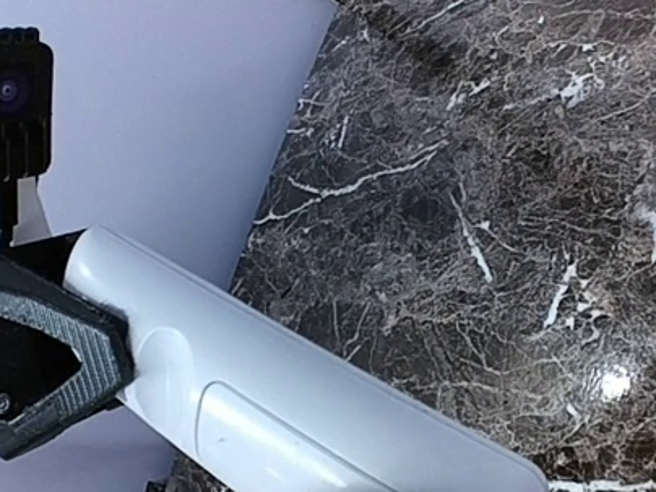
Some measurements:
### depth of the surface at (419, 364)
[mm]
about 359 millimetres

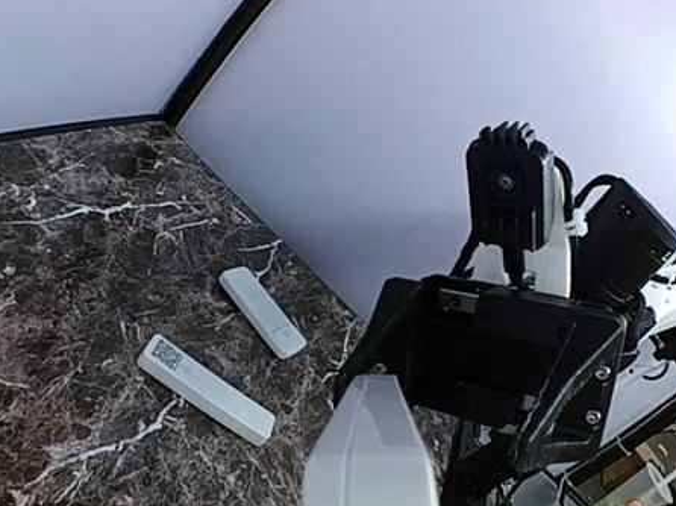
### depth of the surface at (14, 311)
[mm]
about 403 millimetres

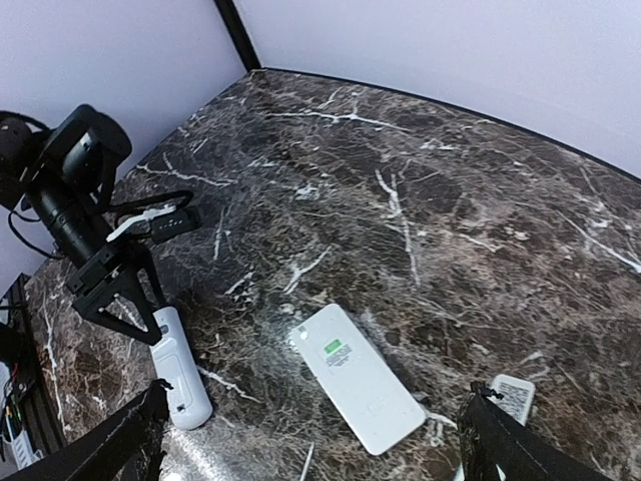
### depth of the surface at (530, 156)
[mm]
about 365 millimetres

